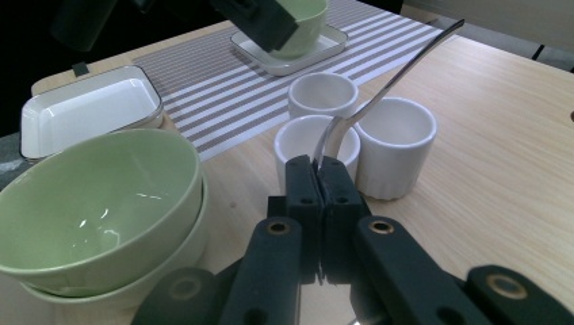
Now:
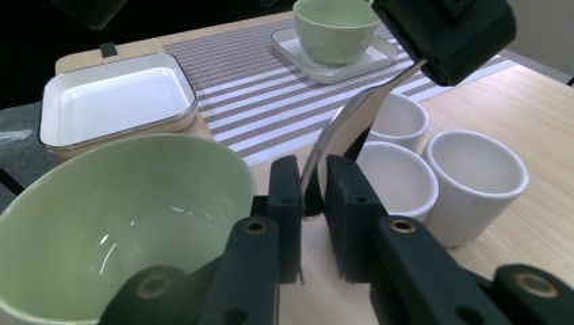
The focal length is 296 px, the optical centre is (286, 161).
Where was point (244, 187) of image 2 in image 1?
[192, 163]
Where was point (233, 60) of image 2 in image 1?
[197, 64]
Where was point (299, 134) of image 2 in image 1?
[258, 123]
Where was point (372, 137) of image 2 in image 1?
[308, 112]
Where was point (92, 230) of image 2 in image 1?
[71, 218]
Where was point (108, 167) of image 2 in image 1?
[79, 163]
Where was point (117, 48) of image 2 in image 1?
[88, 66]
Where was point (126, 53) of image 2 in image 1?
[97, 70]
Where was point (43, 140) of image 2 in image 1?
[25, 154]
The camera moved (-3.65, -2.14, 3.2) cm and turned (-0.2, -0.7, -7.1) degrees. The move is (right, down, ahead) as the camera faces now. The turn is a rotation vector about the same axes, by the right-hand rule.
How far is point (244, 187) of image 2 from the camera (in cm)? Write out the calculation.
In image 1: (192, 163)
Lens distortion: small
Corrected for the turn = (192, 163) rotated by (0.2, 0.7, 7.1) degrees = (196, 151)
Parallax in x = 196 - 244 = -48 px
Pixels from centre = 196 - 286 = -90 px
Depth = (focal length × move right - pixels from centre × move ahead) / parallax = (296 × (-3.65) - (-90) × 3.2) / (-48) = (-1080.4 - (-288)) / (-48) = -792.4 / (-48) = 16.5 cm
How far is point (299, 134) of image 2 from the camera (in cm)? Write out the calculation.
In image 1: (258, 123)
Lens distortion: small
Corrected for the turn = (258, 123) rotated by (0.2, 0.7, 7.1) degrees = (267, 119)
Parallax in x = 267 - 299 = -32 px
Pixels from centre = 267 - 286 = -19 px
Depth = (focal length × move right - pixels from centre × move ahead) / parallax = (296 × (-3.65) - (-19) × 3.2) / (-32) = (-1080.4 - (-60.8)) / (-32) = -1019.6 / (-32) = 31.9 cm
